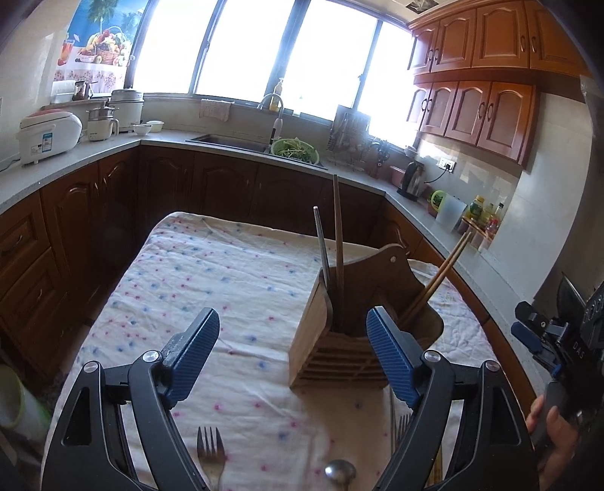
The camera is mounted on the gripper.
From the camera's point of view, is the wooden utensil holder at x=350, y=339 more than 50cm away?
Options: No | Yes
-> No
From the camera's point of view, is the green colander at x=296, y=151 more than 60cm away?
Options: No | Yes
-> Yes
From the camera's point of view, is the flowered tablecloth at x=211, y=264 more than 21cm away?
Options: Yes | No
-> Yes
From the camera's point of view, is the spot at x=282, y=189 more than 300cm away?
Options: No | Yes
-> No
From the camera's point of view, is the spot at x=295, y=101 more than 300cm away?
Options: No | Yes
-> No
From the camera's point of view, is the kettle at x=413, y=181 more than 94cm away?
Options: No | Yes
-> Yes
